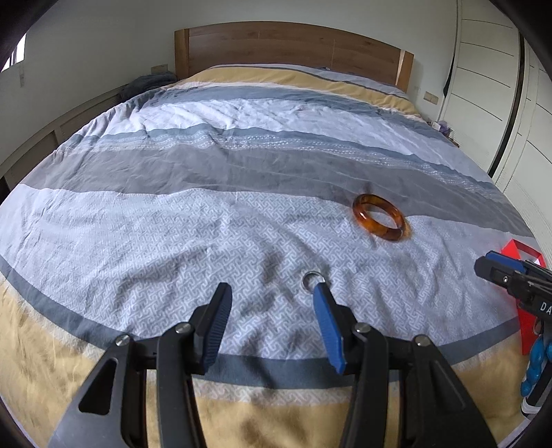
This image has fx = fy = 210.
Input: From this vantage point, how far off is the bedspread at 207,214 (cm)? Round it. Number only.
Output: 22
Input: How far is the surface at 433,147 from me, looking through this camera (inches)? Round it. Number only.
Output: 22
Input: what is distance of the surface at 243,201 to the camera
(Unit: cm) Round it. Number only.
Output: 24
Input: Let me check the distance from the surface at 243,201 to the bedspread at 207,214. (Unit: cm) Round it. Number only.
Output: 4
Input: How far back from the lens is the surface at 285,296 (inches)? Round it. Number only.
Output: 7
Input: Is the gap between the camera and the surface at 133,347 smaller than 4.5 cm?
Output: No
